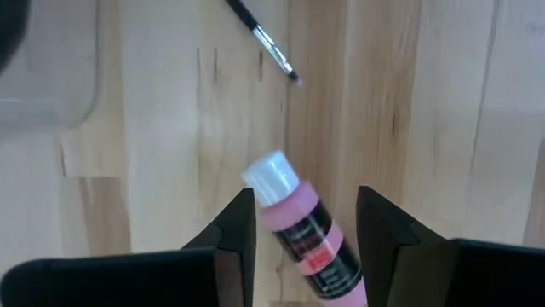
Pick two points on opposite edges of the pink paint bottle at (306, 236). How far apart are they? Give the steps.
Actual size ~ 3.1 cm
Endpoints: (286, 250), (332, 219)
Size in pixels = sqrt((332 - 286)**2 + (250 - 219)**2) = 55 px
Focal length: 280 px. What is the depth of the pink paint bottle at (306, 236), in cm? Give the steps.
Depth = focal length * actual size / size in pixels = 280 * 3.1 / 55 = 15.8 cm
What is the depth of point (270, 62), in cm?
16.5
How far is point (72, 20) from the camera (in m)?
0.158
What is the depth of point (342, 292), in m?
0.157
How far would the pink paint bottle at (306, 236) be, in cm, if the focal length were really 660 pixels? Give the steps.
Depth = focal length * actual size / size in pixels = 660 * 3.1 / 55 = 37.2 cm
